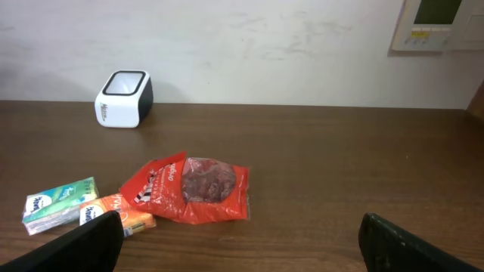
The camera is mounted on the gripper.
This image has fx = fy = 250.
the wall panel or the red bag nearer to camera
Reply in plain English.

Comparing how far the wall panel and the red bag are from the camera, the nearer is the red bag.

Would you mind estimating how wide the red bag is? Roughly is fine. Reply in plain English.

The span of the red bag from edge to edge is 85 millimeters.

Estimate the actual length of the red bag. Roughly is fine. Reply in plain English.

Tip to tip, the red bag measures about 142 millimeters.

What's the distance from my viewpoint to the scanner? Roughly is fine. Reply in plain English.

Judging by eye, the scanner is 488 millimeters from the camera.

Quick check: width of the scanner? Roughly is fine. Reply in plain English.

The width across the scanner works out to 122 millimeters.

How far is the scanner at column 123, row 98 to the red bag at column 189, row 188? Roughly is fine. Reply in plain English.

Going straight from the scanner to the red bag covers 283 millimeters.

